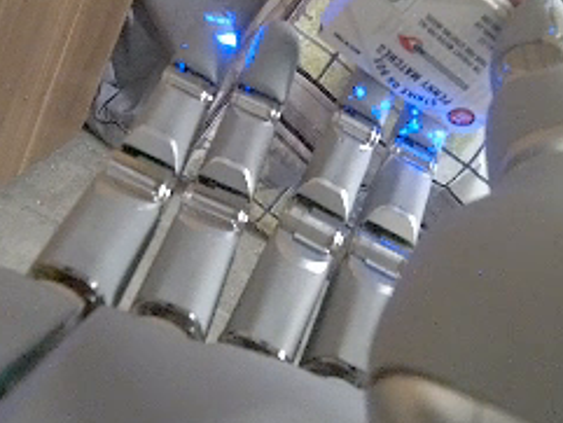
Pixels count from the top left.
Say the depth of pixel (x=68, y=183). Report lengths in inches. Pixel (x=68, y=183) sits about 26.1 inches away.
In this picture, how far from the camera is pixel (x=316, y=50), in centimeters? It's roughly 69.0 centimeters from the lens.
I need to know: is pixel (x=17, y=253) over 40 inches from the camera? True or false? False.
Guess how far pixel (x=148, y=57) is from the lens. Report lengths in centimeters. 74.2 centimeters.
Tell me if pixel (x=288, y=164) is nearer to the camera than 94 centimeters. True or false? True.
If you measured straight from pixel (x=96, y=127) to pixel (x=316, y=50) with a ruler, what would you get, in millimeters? It's about 347 millimeters.
